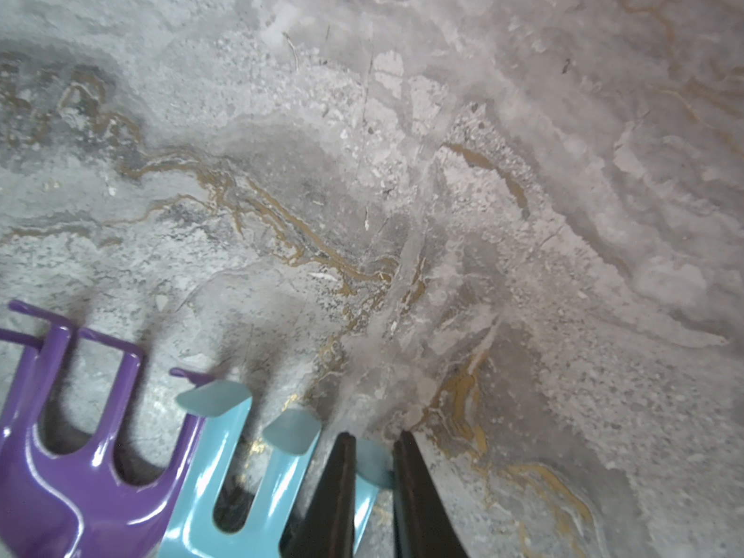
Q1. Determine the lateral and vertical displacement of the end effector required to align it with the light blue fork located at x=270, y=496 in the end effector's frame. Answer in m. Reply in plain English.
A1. The sideways and vertical offset from the gripper's axis to the light blue fork located at x=270, y=496 is 0.039 m to the left and 0.032 m down.

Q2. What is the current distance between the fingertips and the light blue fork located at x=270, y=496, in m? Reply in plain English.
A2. Measured at the fingertips, my distance to the light blue fork located at x=270, y=496 is 0.051 m.

